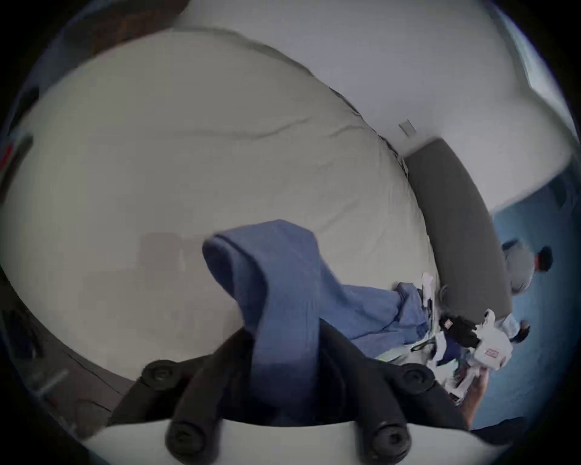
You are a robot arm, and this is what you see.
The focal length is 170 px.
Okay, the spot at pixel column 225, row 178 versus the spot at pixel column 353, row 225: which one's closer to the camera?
spot at pixel column 225, row 178
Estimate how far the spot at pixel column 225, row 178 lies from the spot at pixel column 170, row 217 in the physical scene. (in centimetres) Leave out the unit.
10.6
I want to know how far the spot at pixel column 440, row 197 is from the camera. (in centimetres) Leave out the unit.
92.5
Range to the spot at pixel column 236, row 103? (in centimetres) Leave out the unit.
32.8
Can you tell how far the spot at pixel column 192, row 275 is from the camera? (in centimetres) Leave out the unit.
18.3
